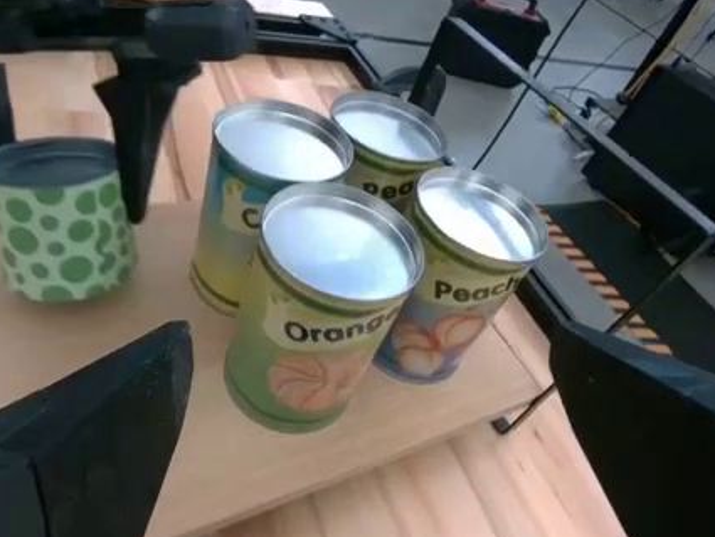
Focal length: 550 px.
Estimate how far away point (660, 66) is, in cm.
209.2
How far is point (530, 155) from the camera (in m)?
2.456
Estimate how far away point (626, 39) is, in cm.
388.9
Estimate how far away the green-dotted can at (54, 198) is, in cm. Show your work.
Physical size ≈ 7.3 cm
Opposite edges: (39, 138), (79, 299)
Apparent size = √((79 − 39)² + (299 − 138)²) = 166 px
Distance = focal length × physical size ÷ apparent size = 550 × 7.3 ÷ 166 = 24.2 cm
